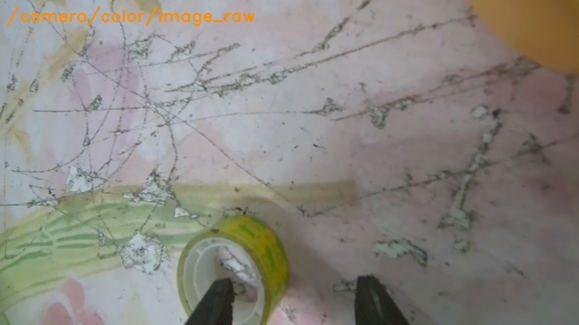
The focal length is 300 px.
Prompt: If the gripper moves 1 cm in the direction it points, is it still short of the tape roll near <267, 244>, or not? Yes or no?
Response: yes

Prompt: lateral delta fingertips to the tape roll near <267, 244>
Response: 0.9 cm to the left

